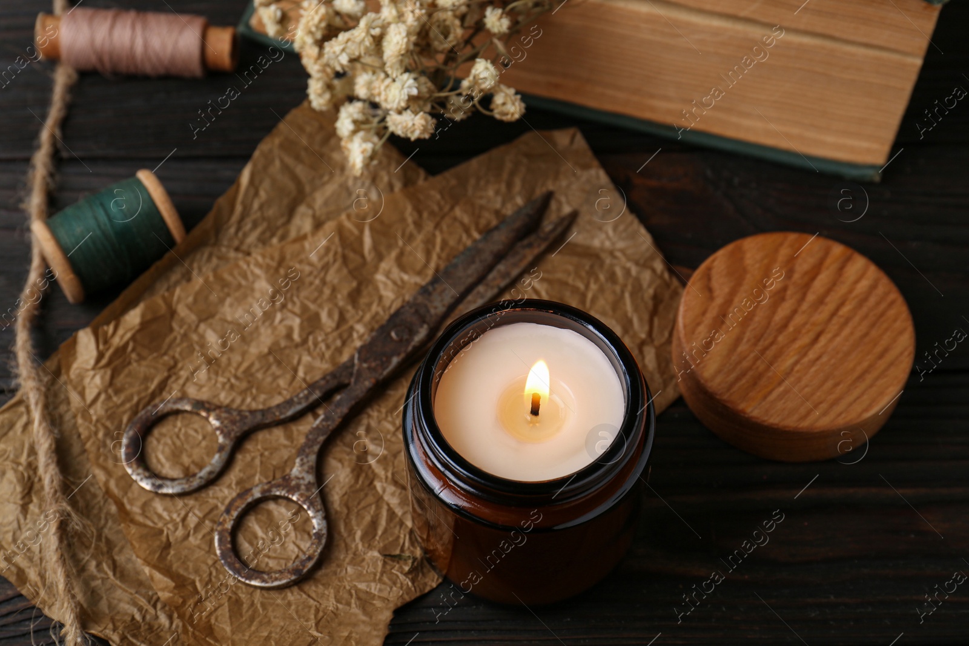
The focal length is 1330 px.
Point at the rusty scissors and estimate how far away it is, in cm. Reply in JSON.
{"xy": [350, 382], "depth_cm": 42.8}
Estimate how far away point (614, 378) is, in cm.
37.6
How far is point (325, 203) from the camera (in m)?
0.478
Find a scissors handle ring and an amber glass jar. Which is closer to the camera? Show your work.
Scissors handle ring: pixel (208, 473), depth ≈ 41.5 cm
Amber glass jar: pixel (516, 511), depth ≈ 35.6 cm
Comparison: 35.6 < 41.5
Closer to the camera: amber glass jar
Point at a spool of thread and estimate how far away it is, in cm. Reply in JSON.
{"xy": [135, 42], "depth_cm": 49.8}
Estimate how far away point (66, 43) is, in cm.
50.2
